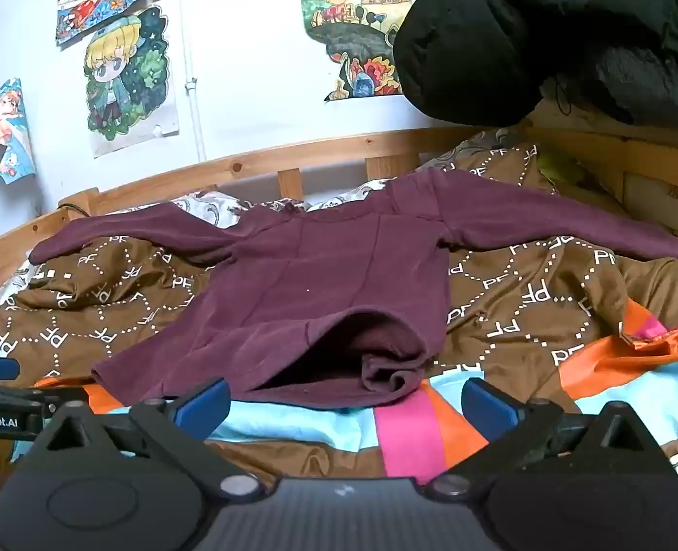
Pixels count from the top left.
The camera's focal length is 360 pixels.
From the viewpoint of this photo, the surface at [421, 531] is 4.2 cm away.
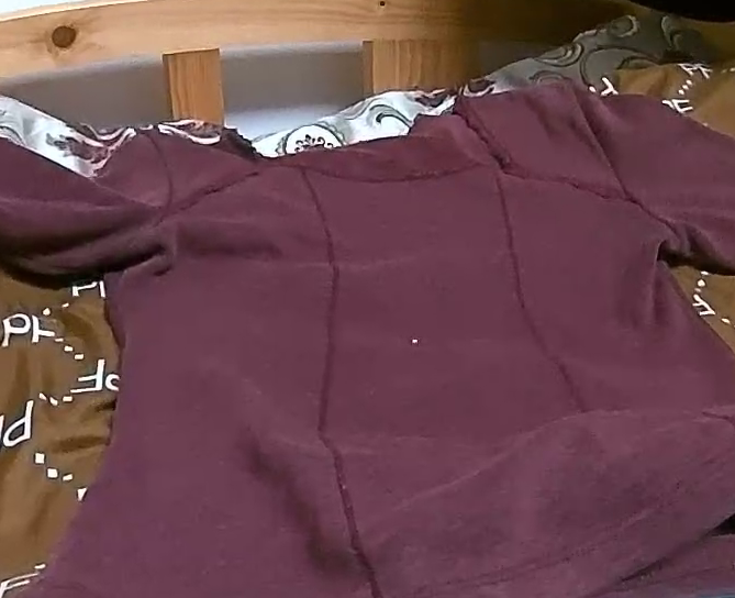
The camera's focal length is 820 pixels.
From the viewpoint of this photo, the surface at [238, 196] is 54.4 cm away.
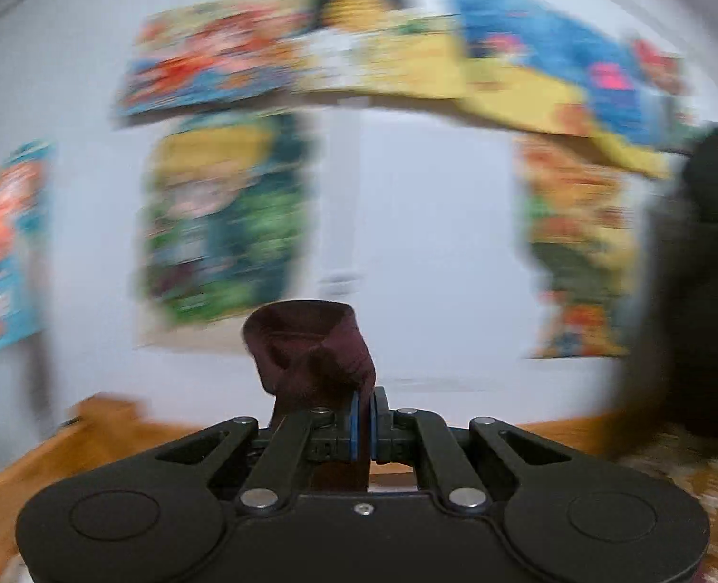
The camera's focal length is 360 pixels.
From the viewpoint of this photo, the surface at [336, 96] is 46.6 cm away.
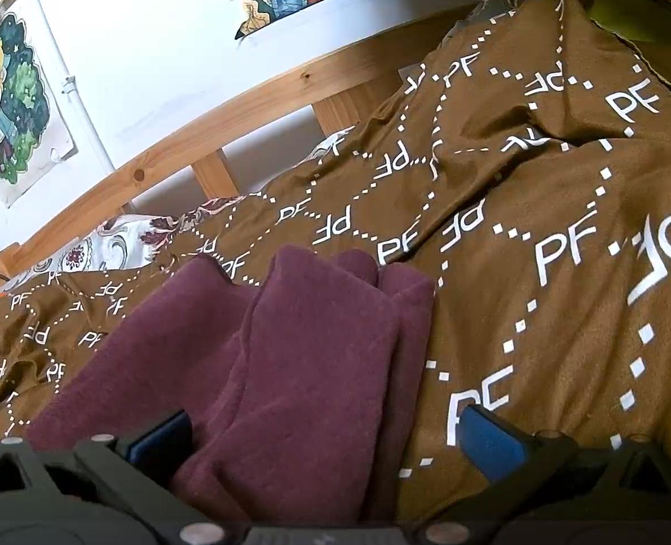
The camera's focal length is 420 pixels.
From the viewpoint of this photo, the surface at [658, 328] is 8.2 cm away.
